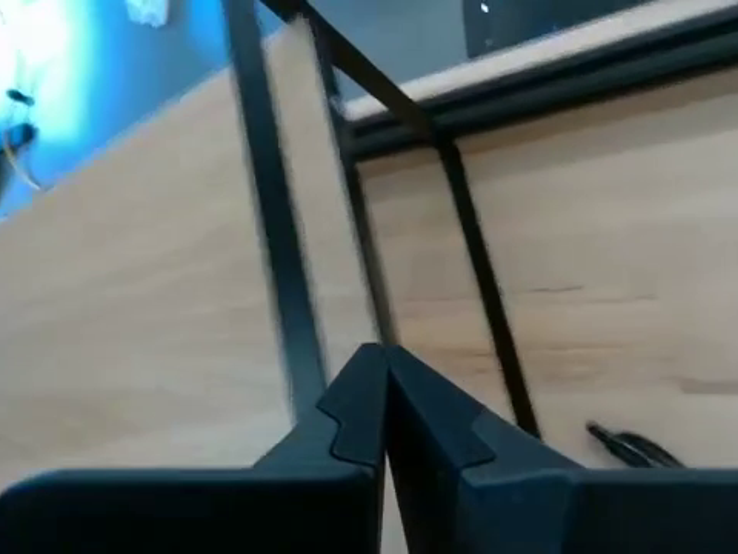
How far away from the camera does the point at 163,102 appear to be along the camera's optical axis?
1.61 metres

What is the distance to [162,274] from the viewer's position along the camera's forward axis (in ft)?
0.62

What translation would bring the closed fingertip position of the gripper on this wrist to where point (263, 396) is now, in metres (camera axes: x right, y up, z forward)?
(-0.038, -0.021, 0.053)

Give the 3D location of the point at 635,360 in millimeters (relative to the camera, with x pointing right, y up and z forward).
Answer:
(124, -39, 239)

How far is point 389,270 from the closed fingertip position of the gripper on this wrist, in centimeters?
19.2

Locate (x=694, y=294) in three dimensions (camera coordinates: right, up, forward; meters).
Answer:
(0.145, -0.008, 0.231)

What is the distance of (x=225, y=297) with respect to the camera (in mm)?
174

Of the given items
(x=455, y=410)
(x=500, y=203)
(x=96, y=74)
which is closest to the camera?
(x=455, y=410)

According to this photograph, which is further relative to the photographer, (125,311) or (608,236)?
(608,236)

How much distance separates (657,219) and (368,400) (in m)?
0.22

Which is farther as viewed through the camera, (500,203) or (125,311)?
(500,203)

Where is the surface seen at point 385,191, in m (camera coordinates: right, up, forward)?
(0.009, 0.052, 0.307)

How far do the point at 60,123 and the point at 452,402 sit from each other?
2.28 m

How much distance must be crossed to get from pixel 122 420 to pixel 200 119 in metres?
0.12

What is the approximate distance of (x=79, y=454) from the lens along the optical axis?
0.677ft

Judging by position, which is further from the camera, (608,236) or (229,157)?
(608,236)

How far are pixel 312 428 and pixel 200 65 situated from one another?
171.0 cm

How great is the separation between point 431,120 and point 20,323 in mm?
241

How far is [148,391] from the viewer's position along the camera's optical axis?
0.19 m

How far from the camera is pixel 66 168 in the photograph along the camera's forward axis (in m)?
1.84

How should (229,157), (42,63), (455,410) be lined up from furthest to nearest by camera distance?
(42,63) → (229,157) → (455,410)

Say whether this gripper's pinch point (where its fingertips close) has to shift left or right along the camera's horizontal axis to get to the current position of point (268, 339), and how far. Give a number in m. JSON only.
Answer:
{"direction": "left", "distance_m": 0.037}

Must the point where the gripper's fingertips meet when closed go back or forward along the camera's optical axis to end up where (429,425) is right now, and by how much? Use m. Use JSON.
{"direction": "back", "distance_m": 0.040}

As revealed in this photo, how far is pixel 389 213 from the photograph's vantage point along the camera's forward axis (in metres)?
0.30

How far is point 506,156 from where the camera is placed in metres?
0.28

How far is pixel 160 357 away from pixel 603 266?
8.15 inches

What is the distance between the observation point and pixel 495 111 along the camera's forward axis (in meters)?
0.27
